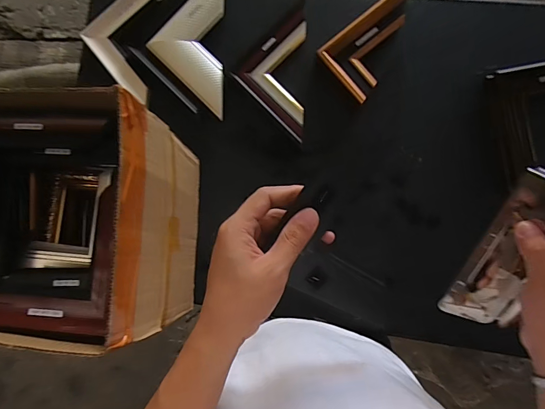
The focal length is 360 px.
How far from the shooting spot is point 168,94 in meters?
0.658

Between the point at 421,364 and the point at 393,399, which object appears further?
the point at 421,364

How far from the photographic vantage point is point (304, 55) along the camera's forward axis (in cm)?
69.2

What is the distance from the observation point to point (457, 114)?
869mm

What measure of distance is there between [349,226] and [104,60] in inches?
21.58

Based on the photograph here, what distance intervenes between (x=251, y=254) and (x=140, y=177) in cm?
19.8

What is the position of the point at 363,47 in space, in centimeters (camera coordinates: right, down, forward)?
(15.5, -26.8, 65.7)

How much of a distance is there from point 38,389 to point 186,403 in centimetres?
146.0

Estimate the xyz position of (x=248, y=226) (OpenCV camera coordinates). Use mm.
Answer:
(-20, 19, 288)

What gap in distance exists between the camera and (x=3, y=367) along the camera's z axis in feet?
4.267

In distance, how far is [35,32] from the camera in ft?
5.042

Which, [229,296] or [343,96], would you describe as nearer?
[229,296]

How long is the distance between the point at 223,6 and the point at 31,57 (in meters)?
1.279

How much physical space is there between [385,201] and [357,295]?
312 millimetres

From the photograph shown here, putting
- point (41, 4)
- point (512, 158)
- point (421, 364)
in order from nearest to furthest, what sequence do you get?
point (512, 158) → point (421, 364) → point (41, 4)

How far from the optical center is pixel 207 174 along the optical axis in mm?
661

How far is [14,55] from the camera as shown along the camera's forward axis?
60.12 inches

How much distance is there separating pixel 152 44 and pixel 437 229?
23.91 inches

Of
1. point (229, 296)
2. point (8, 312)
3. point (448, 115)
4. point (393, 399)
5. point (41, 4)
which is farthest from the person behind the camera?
point (41, 4)

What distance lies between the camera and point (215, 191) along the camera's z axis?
0.662m

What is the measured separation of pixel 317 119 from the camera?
0.664m

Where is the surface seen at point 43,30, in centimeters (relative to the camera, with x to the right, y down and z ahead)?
(-98.0, -73.5, 153.8)

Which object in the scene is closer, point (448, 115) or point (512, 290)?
point (512, 290)
